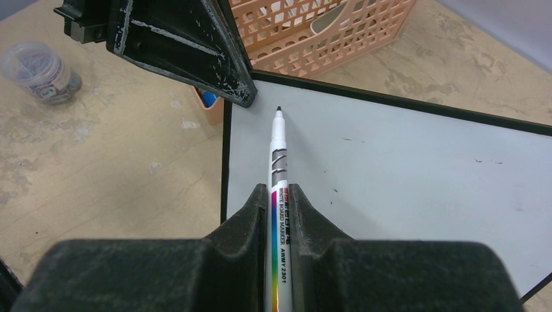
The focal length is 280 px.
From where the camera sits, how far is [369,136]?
19.9cm

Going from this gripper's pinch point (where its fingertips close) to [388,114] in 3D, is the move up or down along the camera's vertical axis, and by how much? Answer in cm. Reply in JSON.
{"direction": "up", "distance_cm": 4.6}

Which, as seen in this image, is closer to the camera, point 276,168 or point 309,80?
point 276,168

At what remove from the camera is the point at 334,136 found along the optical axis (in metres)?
0.20

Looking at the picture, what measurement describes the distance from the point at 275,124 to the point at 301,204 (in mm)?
72

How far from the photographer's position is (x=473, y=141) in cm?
19.1

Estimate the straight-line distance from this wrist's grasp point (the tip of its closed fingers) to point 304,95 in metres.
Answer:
0.07

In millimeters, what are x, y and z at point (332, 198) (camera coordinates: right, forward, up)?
(42, 233, -31)

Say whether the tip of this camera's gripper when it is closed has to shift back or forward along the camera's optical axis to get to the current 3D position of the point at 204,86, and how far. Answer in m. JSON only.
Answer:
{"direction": "forward", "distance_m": 0.027}

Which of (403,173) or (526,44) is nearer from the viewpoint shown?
(403,173)

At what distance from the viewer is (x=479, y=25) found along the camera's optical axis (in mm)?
479

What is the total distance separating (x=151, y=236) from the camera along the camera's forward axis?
32.3 centimetres

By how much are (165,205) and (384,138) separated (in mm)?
261

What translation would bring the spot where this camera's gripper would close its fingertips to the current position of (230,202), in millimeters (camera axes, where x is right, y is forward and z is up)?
(-43, 98, -21)

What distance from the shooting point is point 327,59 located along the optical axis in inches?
15.80

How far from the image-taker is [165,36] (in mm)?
160

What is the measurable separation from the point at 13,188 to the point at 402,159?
1.401 ft

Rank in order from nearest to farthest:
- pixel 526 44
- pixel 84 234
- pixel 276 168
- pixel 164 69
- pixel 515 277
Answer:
1. pixel 515 277
2. pixel 276 168
3. pixel 164 69
4. pixel 84 234
5. pixel 526 44

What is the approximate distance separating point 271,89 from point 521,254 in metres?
0.25

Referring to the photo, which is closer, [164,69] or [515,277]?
[515,277]

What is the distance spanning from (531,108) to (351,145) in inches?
15.58

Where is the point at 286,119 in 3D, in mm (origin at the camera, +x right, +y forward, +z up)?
(4, 200, 29)

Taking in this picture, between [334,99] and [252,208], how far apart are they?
11.1 cm

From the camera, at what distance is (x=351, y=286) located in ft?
0.12

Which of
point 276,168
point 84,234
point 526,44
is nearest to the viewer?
point 276,168

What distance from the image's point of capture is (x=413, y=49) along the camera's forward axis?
1.454 feet

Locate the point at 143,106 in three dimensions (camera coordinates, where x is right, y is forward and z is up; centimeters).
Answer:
(-18.6, 38.0, 7.4)
